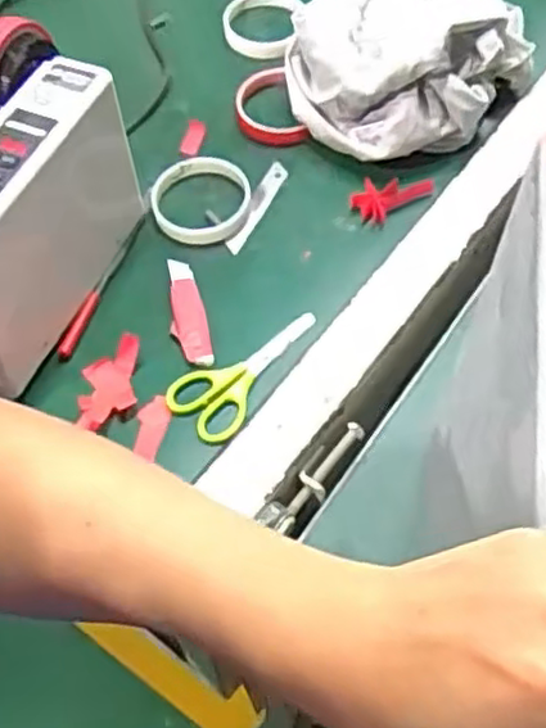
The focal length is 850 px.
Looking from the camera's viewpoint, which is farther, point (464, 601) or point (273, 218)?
point (273, 218)

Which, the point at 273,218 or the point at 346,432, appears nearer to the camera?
the point at 346,432

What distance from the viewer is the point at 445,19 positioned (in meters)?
0.72

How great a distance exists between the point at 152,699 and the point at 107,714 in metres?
0.10

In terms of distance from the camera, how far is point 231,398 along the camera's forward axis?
0.63 m

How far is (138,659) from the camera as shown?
116.6cm

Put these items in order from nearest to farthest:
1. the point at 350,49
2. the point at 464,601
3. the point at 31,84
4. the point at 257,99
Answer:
the point at 464,601 → the point at 31,84 → the point at 350,49 → the point at 257,99

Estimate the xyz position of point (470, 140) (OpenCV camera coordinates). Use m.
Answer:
(0.175, -0.197, 0.752)

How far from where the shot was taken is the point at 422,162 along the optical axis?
0.74m

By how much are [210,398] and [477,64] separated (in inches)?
14.33

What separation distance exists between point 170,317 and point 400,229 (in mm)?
204

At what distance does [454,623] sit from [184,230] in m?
0.53

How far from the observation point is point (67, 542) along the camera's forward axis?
26.3 cm

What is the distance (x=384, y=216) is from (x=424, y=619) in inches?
20.74

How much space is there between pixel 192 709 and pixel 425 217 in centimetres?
78.0

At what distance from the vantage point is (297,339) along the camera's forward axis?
64.9cm

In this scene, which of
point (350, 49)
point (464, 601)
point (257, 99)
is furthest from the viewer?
point (257, 99)

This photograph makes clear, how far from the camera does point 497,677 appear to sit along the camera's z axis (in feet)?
0.66

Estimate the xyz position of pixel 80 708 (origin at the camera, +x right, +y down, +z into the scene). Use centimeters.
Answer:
(-24.5, 43.8, 108.3)

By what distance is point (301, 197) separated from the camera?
29.09 inches

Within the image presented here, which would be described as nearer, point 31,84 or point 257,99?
point 31,84

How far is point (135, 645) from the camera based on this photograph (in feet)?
3.81

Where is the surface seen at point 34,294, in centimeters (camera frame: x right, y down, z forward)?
(-21.0, -6.0, 75.0)
